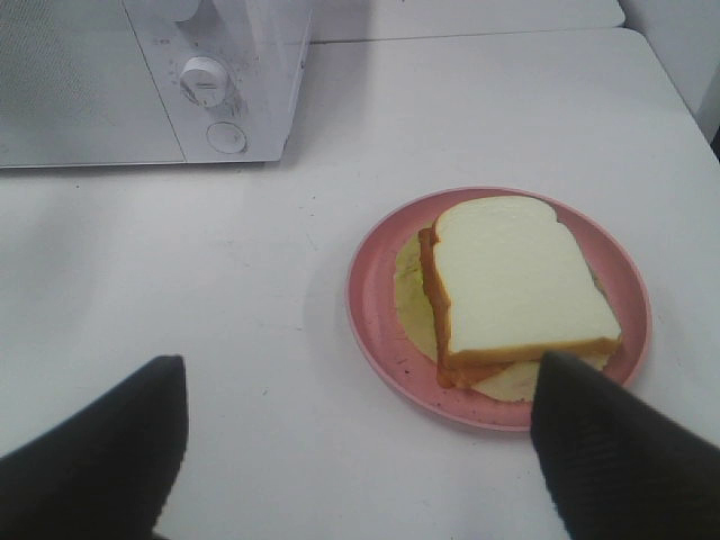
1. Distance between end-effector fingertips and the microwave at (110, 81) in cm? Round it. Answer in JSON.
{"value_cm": 44}
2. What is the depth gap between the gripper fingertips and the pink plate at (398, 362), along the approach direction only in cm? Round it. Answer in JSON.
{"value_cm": 24}
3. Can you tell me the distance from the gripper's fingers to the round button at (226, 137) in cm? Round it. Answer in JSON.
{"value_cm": 43}
